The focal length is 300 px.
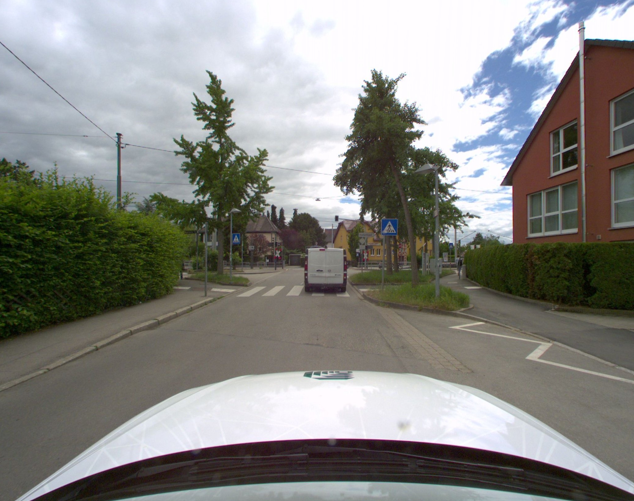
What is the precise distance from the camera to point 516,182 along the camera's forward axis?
16222 millimetres

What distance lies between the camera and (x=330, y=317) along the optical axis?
7.53 m

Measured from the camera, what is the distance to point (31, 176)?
679 centimetres

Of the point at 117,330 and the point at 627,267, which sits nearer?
the point at 117,330

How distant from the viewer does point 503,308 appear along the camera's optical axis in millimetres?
8240

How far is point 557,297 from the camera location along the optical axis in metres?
8.39

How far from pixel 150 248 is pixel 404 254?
2563 inches

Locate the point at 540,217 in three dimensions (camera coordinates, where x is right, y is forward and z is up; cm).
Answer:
(1138, 1496, 165)

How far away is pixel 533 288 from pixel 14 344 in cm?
1282

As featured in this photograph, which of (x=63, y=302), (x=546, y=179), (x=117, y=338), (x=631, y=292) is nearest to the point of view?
(x=117, y=338)

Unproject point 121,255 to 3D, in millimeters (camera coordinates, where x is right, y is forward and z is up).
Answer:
(-5482, 8517, -143)

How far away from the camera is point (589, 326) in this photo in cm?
632

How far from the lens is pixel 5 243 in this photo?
217 inches

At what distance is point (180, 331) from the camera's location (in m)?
6.48

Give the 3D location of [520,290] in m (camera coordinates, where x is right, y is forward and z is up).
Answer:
(6.85, 9.85, -1.32)

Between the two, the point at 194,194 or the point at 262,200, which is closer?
the point at 194,194

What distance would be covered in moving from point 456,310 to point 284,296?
6.31 m

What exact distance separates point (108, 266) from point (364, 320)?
6.70m

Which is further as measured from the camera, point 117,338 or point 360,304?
point 360,304

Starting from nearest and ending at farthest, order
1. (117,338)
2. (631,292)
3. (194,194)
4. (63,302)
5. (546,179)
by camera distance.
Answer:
1. (117,338)
2. (63,302)
3. (631,292)
4. (546,179)
5. (194,194)

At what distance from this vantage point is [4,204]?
17.7ft

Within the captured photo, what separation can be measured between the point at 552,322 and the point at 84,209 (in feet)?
37.1

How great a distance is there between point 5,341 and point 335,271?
31.0ft
